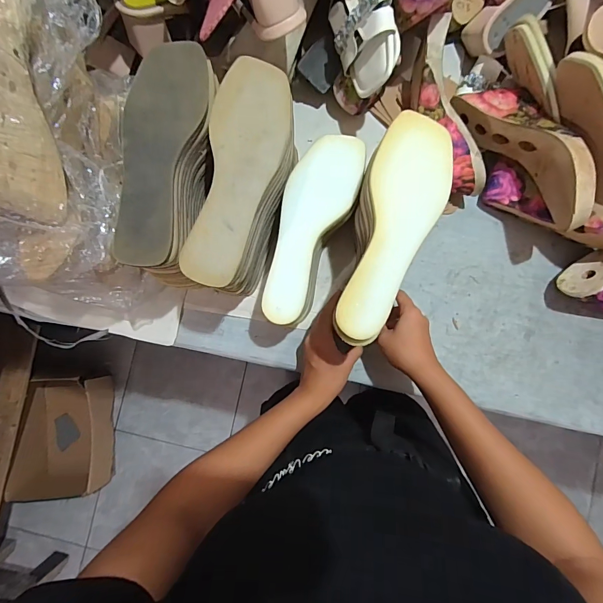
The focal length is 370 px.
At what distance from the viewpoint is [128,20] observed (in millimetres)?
475

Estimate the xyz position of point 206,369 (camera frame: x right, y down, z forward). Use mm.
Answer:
(-338, 241, 1300)

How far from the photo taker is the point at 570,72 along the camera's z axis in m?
0.42

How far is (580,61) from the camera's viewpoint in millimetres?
397

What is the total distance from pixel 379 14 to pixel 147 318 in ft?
1.60

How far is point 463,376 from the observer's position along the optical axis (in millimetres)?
516

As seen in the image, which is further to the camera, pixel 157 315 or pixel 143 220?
pixel 157 315

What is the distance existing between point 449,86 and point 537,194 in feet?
0.71

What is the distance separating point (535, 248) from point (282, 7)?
0.46m

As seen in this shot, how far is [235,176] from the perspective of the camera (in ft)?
1.24

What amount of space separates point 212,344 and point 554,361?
0.49 metres

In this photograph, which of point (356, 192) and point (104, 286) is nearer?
point (356, 192)

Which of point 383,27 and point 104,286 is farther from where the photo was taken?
point 104,286

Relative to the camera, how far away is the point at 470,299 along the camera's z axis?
1.742ft

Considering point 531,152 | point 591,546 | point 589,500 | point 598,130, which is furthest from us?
point 589,500

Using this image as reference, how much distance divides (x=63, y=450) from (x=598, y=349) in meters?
1.57

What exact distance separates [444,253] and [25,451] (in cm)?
147.5

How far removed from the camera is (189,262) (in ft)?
1.22

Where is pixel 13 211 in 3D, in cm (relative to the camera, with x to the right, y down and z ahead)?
(-27.2, -8.5, 34.4)

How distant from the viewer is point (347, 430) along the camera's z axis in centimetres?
44.8

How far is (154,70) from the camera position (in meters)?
0.38

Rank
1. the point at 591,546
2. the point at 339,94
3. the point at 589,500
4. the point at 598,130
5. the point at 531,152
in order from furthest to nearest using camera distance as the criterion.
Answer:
the point at 589,500, the point at 339,94, the point at 531,152, the point at 598,130, the point at 591,546

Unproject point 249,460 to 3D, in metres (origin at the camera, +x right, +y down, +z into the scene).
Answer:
(-0.057, 0.174, 0.400)
